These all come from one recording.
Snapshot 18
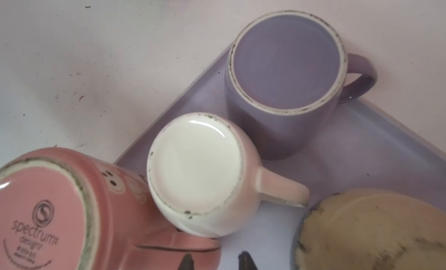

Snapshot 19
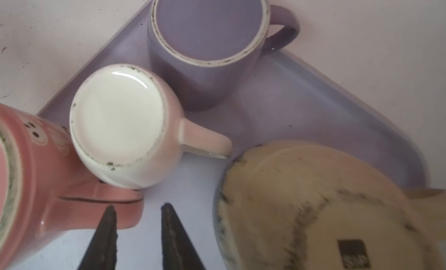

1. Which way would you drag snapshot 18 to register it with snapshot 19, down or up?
Up.
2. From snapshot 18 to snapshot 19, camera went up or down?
Down.
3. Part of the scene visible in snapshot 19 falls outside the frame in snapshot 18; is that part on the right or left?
Right.
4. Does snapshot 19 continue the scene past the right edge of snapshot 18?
Yes.
